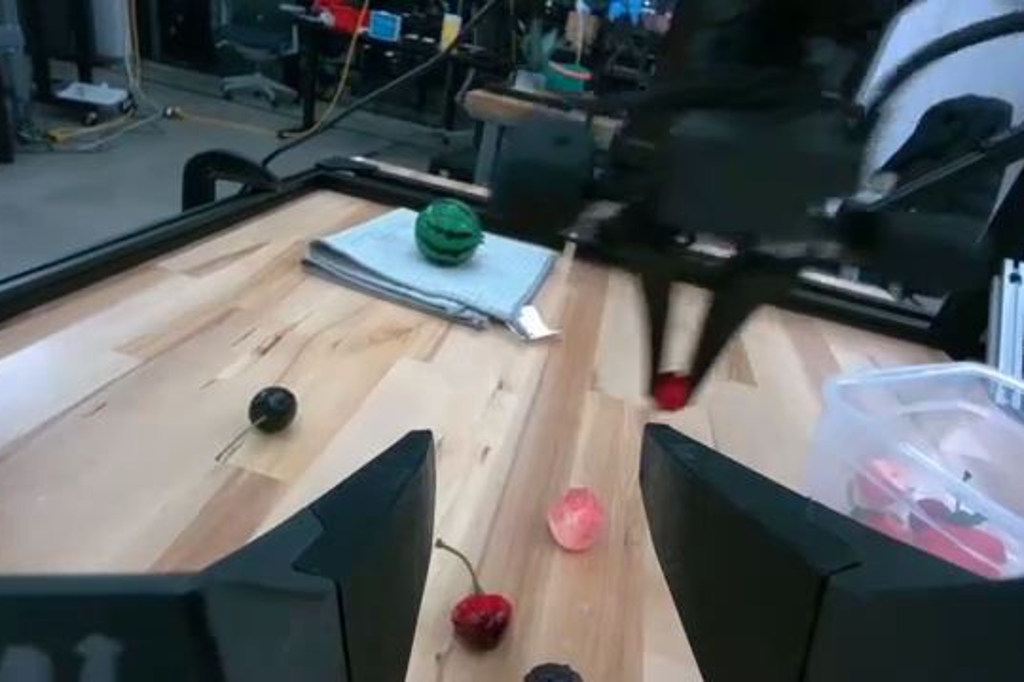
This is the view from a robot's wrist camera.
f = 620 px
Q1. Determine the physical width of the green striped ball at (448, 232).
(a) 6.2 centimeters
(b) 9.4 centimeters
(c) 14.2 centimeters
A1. (a) 6.2 centimeters

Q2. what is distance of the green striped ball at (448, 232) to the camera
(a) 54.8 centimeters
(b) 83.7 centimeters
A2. (a) 54.8 centimeters

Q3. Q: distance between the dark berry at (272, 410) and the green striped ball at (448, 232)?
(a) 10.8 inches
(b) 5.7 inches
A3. (a) 10.8 inches

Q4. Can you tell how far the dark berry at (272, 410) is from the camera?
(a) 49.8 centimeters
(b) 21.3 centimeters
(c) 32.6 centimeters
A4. (c) 32.6 centimeters

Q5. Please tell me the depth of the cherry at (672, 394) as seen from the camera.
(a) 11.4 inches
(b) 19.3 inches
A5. (a) 11.4 inches

